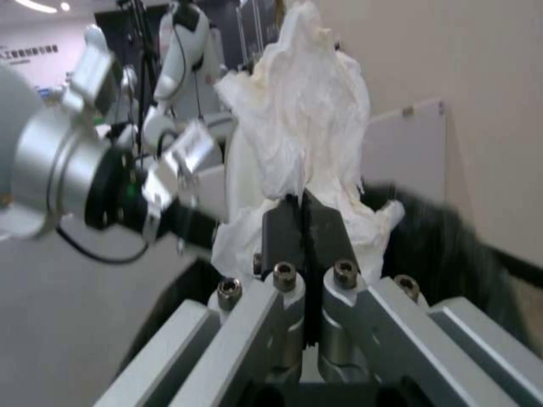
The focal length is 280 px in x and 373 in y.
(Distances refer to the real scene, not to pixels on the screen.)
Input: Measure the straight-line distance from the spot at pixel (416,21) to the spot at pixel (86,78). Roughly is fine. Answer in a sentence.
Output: The estimated distance from the spot at pixel (86,78) to the spot at pixel (416,21) is 1.09 m.
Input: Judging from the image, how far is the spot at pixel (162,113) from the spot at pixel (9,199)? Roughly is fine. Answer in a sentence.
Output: The vector from the spot at pixel (162,113) to the spot at pixel (9,199) has a length of 0.72 m.
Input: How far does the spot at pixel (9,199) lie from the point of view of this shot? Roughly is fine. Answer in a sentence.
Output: The depth of the spot at pixel (9,199) is 0.24 m.
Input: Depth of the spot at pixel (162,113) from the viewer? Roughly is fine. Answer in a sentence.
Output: The camera is separated from the spot at pixel (162,113) by 0.91 m.
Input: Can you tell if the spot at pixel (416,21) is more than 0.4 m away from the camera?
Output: Yes
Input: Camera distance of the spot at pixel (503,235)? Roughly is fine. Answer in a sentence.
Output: Judging by eye, the spot at pixel (503,235) is 0.86 m from the camera.
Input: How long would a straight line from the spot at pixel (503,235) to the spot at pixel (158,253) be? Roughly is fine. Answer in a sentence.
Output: The Euclidean distance from the spot at pixel (503,235) to the spot at pixel (158,253) measures 1.02 m.
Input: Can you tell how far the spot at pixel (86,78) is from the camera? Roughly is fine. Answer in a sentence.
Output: The camera is separated from the spot at pixel (86,78) by 0.23 m.
